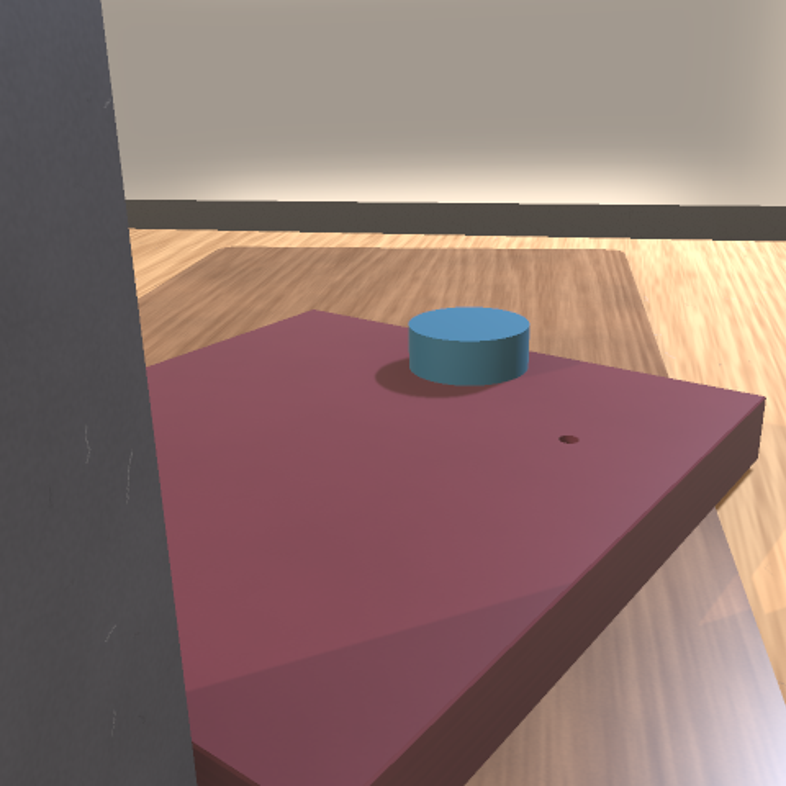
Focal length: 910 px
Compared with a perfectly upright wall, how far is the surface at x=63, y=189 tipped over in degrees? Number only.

0

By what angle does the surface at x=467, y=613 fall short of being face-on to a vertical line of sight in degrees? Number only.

0

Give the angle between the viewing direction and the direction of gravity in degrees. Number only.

69

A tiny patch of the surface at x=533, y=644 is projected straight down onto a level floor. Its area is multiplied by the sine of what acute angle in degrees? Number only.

0

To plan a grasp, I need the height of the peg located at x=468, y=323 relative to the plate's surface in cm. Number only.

1.5

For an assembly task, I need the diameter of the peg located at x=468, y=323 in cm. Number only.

4.0

